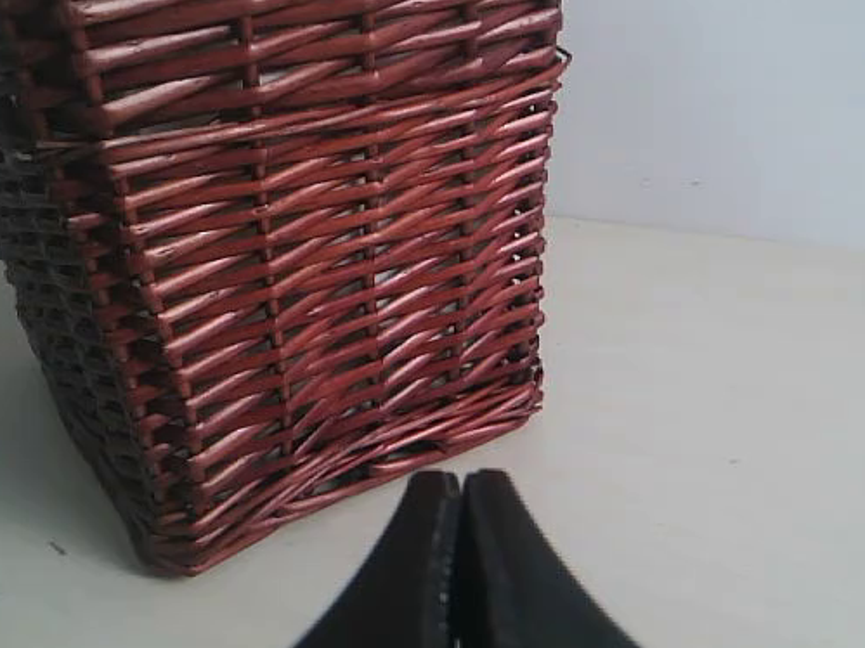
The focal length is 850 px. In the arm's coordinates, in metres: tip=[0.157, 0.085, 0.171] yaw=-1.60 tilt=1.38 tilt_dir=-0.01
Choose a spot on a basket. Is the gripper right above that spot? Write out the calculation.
Basket: at (271, 208)
Going straight down, the gripper lands: below the image
Error right in the image ≈ -0.069 m
Error up in the image ≈ 0.200 m
Image right, in the arm's axes = (cos(yaw), sin(yaw)) = (cos(-1.60), sin(-1.60)) = (-0.029, -1.000)
Image up, in the arm's axes = (-sin(yaw), cos(yaw)) = (1.000, -0.029)
Move = error right × image right + error up × image up = -0.069 × (-0.029, -1.000) + 0.200 × (1.000, -0.029) = (0.202, 0.063) m
Target = tip + move = (0.157, 0.085) + (0.202, 0.063) = (0.359, 0.148) m
Length of the move = √(0.202² + 0.063²) = 0.212 m
Lined up (within 0.02 m)? 0.212 ≥ 0.02, so no
